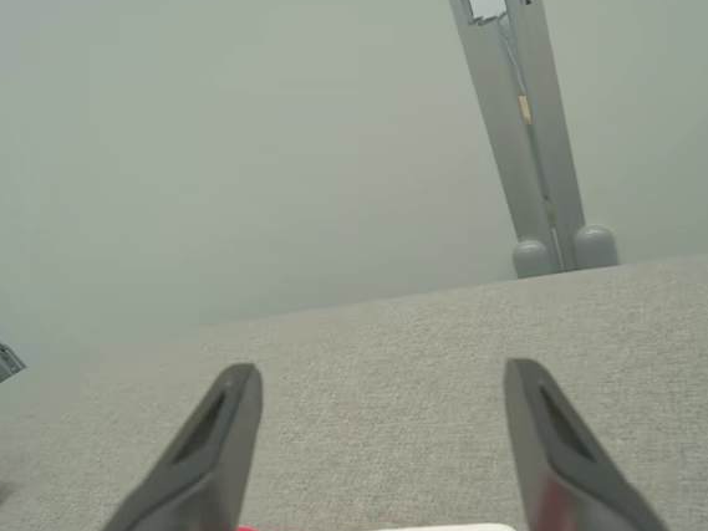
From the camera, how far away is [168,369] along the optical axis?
1.483 ft

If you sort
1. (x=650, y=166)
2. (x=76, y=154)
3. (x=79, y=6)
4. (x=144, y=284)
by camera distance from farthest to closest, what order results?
(x=144, y=284) > (x=76, y=154) > (x=79, y=6) > (x=650, y=166)

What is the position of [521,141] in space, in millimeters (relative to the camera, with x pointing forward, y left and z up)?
(632, -169, 124)

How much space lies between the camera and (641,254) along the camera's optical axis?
0.654 meters

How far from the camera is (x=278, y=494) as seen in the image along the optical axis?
0.920ft

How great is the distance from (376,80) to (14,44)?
458mm

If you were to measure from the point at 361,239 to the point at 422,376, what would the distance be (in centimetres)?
44.1

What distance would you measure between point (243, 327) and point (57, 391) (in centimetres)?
17.3

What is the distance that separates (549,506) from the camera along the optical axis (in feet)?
0.264

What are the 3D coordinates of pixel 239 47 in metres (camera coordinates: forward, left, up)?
(0.673, 0.121, 0.229)

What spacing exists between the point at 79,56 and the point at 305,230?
33.4 cm

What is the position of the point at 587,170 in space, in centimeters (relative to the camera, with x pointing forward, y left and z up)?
(62.7, -23.5, 9.4)

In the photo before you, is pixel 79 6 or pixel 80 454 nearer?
pixel 80 454

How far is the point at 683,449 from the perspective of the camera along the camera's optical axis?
22.1 centimetres

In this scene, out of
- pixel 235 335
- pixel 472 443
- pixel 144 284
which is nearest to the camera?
pixel 472 443

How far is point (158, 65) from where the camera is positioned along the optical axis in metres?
0.718

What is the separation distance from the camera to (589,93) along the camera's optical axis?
58.9 centimetres

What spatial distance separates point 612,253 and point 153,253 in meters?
0.605

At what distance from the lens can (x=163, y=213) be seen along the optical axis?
2.737 ft

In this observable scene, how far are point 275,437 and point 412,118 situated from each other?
1.393 ft

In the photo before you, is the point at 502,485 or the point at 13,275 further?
the point at 13,275

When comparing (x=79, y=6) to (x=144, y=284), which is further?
(x=144, y=284)

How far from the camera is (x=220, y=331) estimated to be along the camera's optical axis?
492mm
